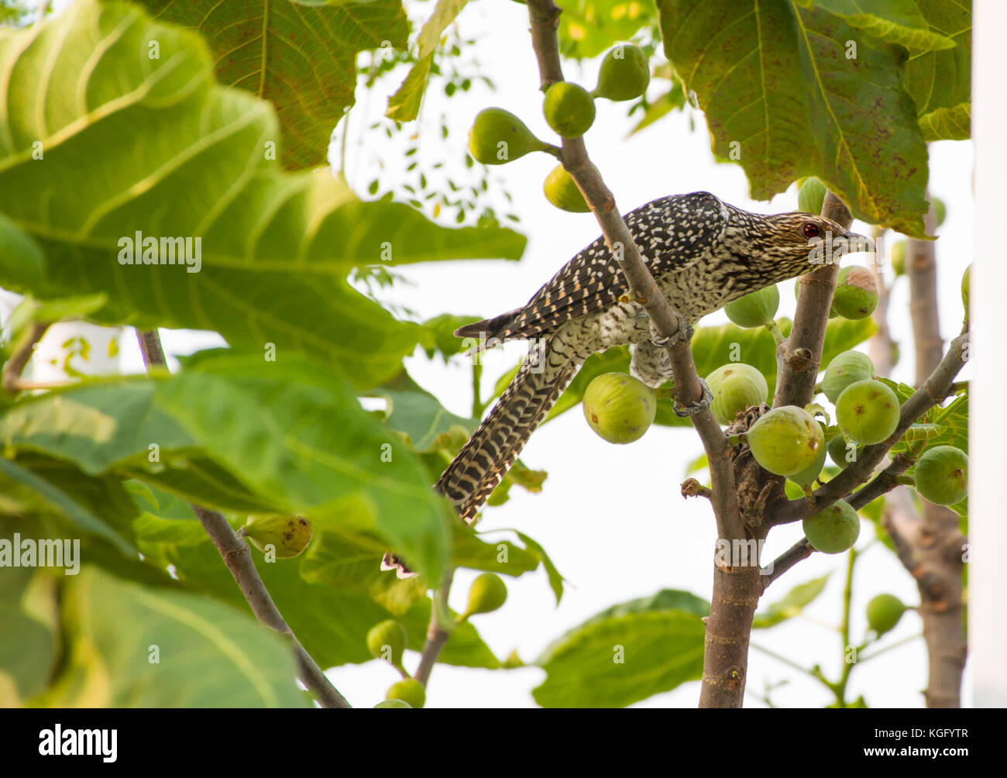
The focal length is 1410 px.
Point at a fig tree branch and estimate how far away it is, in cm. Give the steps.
Location: (245, 566)
Edges: (137, 332), (321, 704)
Span in the image = √((321 − 137)² + (704 − 332)²) = 415 px
True span ≈ 32.4 cm
Distance from the camera = focal length × true span ÷ span in the image = 1410 × 32.4 ÷ 415 = 110.1 cm
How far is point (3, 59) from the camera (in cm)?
76.5
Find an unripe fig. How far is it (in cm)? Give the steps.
Location: (500, 137)
Edges: (469, 133), (548, 144)
Span in the image = √((548 − 469)² + (144 − 133)²) = 80 px
True span ≈ 5.8 cm
Distance from the camera = focal length × true span ÷ span in the image = 1410 × 5.8 ÷ 80 = 102.2 cm
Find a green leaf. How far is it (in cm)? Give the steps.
Location: (180, 646)
Edges: (66, 636), (295, 673)
Span in the image = √((295 − 66)² + (673 − 636)²) = 232 px
True span ≈ 11.8 cm
Distance from the camera = focal length × true span ÷ span in the image = 1410 × 11.8 ÷ 232 = 71.7 cm
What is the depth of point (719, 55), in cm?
111.2
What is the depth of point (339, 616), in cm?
149.9
